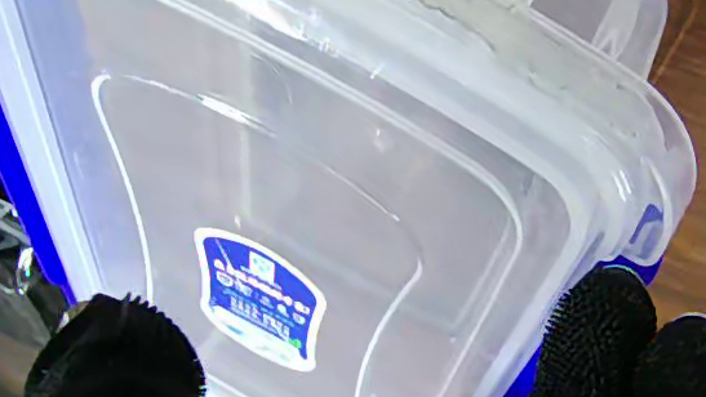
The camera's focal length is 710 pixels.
<question>Pixel <433, 7> is how far from the camera?</question>
<answer>0.091 m</answer>
<question>Which is farther out, pixel <643, 375> or pixel <27, 248>?</question>
<answer>pixel <27, 248></answer>
<question>Tell me how far into the scene pixel <491, 25> sits, measured from the camera.</question>
<answer>0.090 m</answer>
<question>the depth at pixel <692, 374>?</question>
<answer>0.086 m</answer>
<question>Measure the straight-line distance from pixel <433, 7> to pixel <590, 13>.</question>
<answer>0.074 m</answer>
<question>Give the depth of pixel <695, 94> relative to the camera.</question>
<answer>0.160 m</answer>
<question>i need the depth for pixel <590, 13></question>
<answer>0.150 m</answer>
